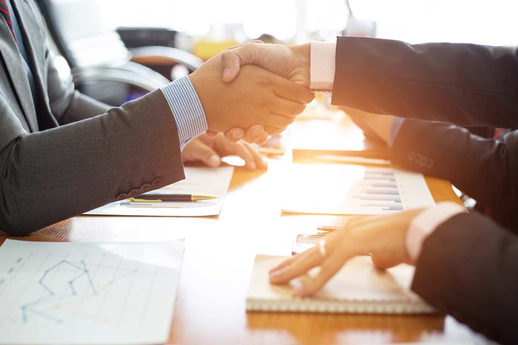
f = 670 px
Range to the black pen?
(A) 931 mm (B) 1336 mm (C) 649 mm (D) 452 mm
Answer: A
How far away does the white paper document located at x=354, y=189 sit from the point where this was shot?
(A) 620 mm (B) 975 mm (C) 395 mm (D) 251 mm
Answer: B
Depth-wise, which is further back, the blue striped shirt cuff located at x=185, y=109 or the white shirt cuff located at x=429, y=225?
(A) the white shirt cuff (B) the blue striped shirt cuff
Answer: B
the depth at the spiral notebook?
(A) 698 mm (B) 2807 mm (C) 1400 mm
Answer: A
Of the spot at x=505, y=258 and the spot at x=99, y=130, which has the smaller depth?
(A) the spot at x=99, y=130 (B) the spot at x=505, y=258
Answer: B
Guess how far the spot at x=37, y=260 is from the lens.
(A) 409 mm (B) 759 mm
Answer: B
